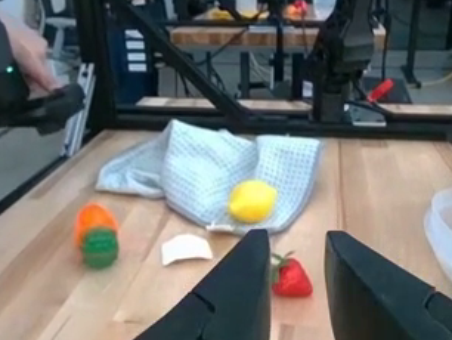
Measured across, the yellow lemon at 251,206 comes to 4.5 centimeters.
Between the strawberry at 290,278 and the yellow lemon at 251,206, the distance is 11.4 centimeters.
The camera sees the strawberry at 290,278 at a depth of 39.1 centimeters.
